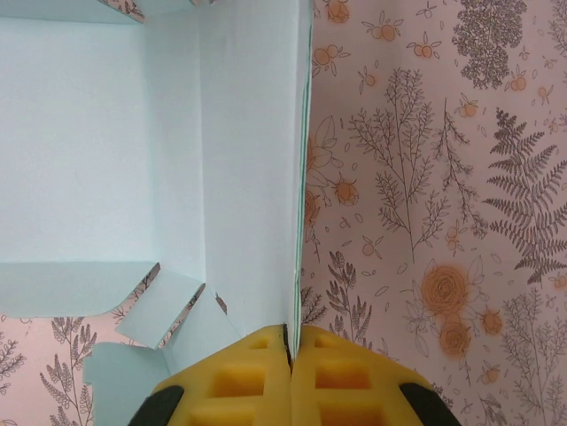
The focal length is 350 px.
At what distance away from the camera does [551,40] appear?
0.312 m

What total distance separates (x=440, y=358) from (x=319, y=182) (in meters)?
0.178

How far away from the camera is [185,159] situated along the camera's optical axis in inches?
8.08

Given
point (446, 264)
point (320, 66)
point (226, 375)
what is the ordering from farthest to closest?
point (446, 264)
point (320, 66)
point (226, 375)

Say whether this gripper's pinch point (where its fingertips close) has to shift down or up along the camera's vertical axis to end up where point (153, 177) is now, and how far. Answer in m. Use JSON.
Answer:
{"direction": "up", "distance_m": 0.058}

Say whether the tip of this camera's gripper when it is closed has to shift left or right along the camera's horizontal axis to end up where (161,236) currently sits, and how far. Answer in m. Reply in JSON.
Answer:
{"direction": "left", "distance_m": 0.082}

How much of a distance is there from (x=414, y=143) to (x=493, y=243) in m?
0.113

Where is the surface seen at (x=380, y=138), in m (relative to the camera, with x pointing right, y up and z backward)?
(0.075, 0.058, -0.273)

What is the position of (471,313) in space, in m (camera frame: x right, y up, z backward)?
(0.158, -0.086, -0.291)

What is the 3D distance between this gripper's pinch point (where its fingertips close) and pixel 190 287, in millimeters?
137

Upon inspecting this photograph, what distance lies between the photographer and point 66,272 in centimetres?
21.6

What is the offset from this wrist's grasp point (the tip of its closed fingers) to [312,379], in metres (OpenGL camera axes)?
(0.004, 0.004, 0.028)

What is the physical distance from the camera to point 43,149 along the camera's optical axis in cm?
21.1

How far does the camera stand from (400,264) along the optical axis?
0.276 m

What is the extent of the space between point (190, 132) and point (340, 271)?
0.148m

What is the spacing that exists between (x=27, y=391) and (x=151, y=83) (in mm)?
208

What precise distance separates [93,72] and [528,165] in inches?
13.80

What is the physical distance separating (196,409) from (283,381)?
16 mm

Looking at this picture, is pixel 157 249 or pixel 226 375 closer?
pixel 226 375

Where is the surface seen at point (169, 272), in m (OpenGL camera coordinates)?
(-0.076, -0.039, -0.226)

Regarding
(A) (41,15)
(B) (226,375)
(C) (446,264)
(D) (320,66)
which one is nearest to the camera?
(B) (226,375)

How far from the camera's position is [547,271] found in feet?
1.015

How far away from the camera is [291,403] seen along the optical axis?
5.8 centimetres

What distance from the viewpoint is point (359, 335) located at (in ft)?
0.879

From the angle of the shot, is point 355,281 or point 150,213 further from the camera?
point 355,281

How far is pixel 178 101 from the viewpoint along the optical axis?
202 millimetres
